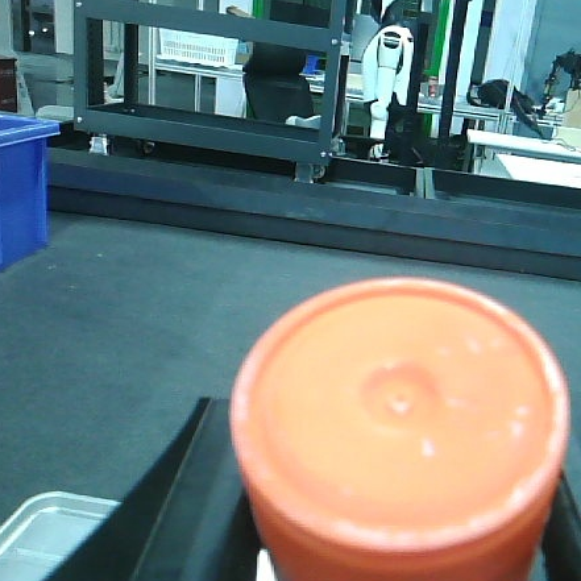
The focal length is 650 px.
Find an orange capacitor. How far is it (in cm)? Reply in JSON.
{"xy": [399, 415], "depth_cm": 8.6}
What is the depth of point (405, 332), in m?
0.097
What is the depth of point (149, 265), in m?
0.909
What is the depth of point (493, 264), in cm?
107.6
